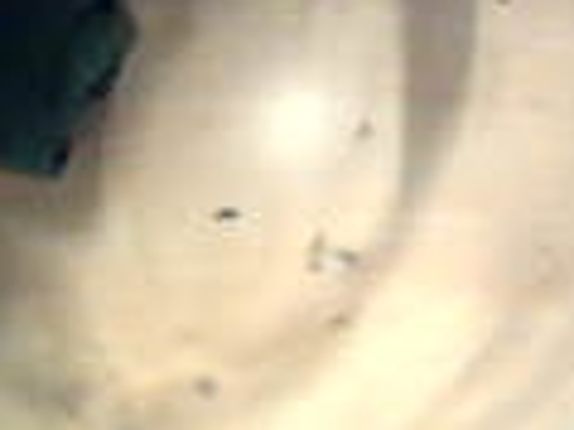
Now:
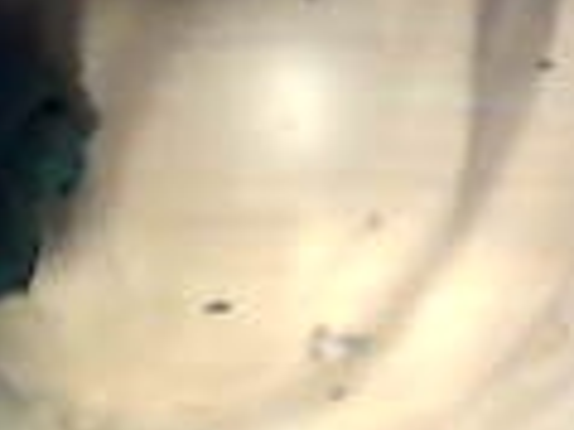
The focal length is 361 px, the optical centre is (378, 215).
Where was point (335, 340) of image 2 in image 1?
[333, 253]
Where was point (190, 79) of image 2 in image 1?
[214, 0]
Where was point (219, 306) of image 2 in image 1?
[226, 214]
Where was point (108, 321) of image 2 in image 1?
[122, 231]
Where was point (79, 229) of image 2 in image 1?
[106, 133]
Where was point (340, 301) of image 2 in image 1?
[336, 211]
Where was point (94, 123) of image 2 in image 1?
[132, 34]
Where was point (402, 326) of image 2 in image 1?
[396, 244]
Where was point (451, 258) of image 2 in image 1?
[436, 173]
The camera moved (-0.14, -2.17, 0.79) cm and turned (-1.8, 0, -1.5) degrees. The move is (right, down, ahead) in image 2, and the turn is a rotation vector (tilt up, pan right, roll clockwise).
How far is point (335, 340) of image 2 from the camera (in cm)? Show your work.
Same point in image 1: (333, 253)
Lens distortion: small
With the camera's turn undone = (333, 253) rotated by (1.8, 0, 1.5) degrees = (332, 240)
Parallax in y = 240 - 340 = -100 px
Pixels from centre = 240 - 215 = 25 px
Depth = (focal length * move down - pixels from centre * move ahead) / parallax = (361 * (-2.17) - 25 * 0.79) / (-100) = (-783.37 - 19.75) / (-100) = -803.12 / (-100) = 8.0 cm
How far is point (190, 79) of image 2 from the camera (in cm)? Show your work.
Same point in image 1: (214, 0)
Lens distortion: too large to triangulate
Depth ~ 4.6 cm
